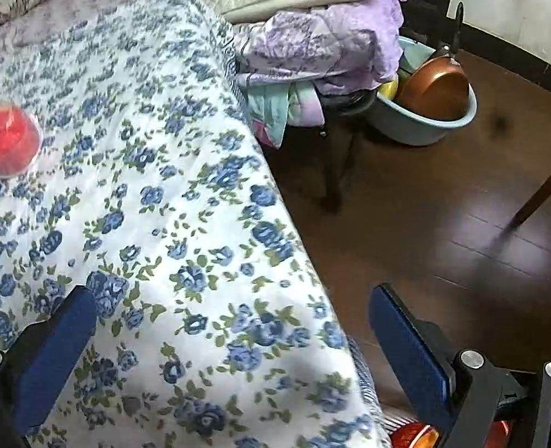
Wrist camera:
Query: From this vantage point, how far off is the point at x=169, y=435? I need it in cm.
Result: Roughly 12.5cm from the viewpoint.
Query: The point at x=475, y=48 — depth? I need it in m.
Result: Roughly 1.134m.
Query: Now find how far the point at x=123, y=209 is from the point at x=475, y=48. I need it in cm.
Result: I'd say 153.9cm.
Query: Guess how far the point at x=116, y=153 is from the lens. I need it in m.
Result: Approximately 0.201m.
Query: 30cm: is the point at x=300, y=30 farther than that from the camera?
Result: yes
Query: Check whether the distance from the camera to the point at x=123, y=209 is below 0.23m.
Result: yes
